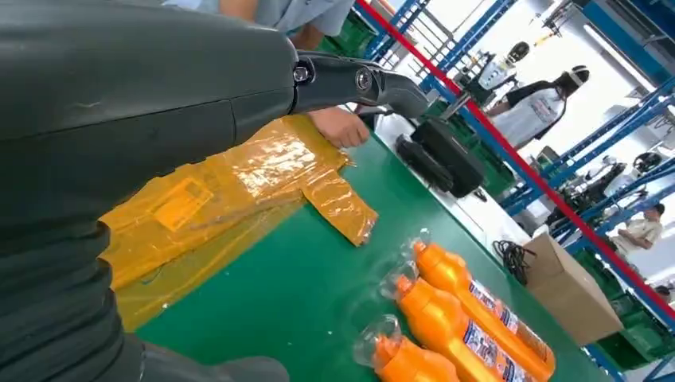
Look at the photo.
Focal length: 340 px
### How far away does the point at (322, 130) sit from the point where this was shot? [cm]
around 68.4 cm

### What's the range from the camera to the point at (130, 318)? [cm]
around 26.4 cm

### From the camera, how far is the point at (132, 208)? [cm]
around 32.5 cm

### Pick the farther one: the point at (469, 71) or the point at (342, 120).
the point at (469, 71)

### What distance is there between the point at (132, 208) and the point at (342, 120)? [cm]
around 43.7 cm

